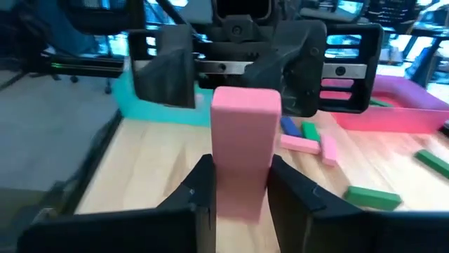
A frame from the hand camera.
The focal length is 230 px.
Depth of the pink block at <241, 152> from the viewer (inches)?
3.5 inches

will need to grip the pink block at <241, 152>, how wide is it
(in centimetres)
2.4 centimetres

